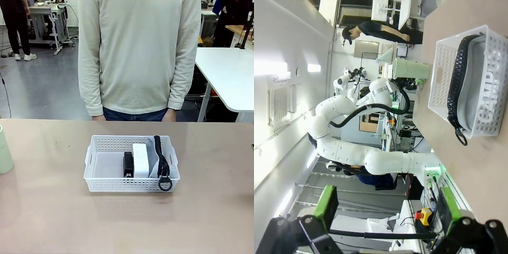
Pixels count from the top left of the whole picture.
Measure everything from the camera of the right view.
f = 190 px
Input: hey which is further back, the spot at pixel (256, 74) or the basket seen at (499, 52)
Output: spot at pixel (256, 74)
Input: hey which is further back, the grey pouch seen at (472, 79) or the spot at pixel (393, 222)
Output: spot at pixel (393, 222)
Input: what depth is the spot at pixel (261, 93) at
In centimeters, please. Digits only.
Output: 313.9
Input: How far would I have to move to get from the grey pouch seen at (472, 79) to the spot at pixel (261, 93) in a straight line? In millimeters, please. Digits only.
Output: 3752
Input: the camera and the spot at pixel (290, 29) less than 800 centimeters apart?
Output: yes
